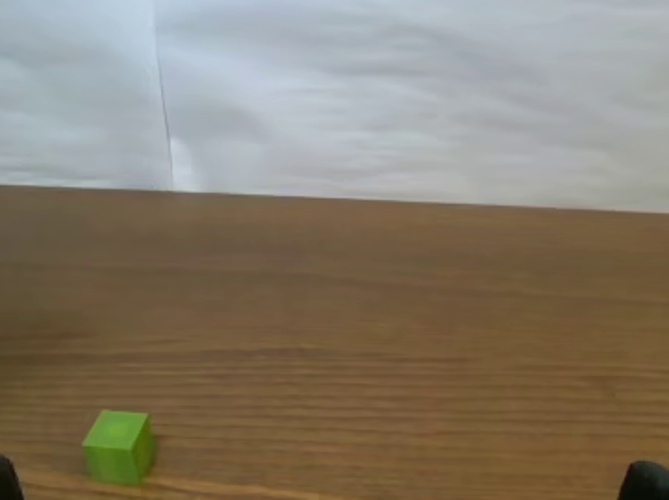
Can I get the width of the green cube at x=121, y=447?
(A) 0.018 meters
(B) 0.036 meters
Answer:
(B)
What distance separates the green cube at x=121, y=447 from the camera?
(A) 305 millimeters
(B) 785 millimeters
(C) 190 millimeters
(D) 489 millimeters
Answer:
(A)
